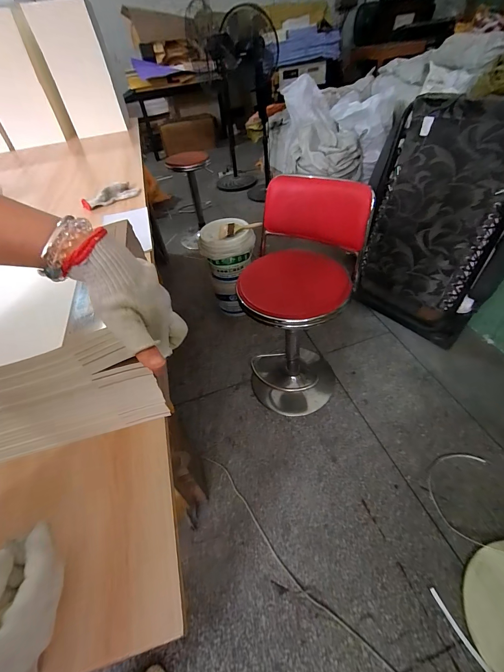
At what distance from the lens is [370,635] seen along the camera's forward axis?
789 mm

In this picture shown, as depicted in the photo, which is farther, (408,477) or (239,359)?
(239,359)

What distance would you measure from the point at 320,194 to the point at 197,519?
1121 mm

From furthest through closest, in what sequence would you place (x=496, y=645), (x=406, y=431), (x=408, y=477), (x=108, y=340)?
1. (x=406, y=431)
2. (x=408, y=477)
3. (x=496, y=645)
4. (x=108, y=340)

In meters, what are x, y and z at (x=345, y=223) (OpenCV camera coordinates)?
(0.282, -0.337, 0.906)

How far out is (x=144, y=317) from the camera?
0.280 m

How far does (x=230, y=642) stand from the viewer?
2.663 ft

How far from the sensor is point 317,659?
771 millimetres

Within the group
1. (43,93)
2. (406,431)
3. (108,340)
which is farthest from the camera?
(43,93)

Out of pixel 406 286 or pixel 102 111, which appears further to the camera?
pixel 102 111

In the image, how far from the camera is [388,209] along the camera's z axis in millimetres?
1278

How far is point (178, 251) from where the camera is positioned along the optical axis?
89.07 inches

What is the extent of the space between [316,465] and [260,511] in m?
0.251

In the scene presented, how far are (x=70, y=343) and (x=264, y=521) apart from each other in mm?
949

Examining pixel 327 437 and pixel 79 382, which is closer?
pixel 79 382

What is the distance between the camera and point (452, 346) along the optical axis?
4.540ft

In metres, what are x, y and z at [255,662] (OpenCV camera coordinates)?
(0.010, 0.848, 0.783)

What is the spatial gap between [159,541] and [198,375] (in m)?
1.137

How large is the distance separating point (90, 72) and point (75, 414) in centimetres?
185.6

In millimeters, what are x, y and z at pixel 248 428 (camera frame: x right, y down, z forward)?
(-14, 373, 1216)

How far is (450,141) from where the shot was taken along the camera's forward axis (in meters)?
1.062

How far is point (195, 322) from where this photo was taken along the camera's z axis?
1.643 m

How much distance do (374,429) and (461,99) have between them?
3.810 feet
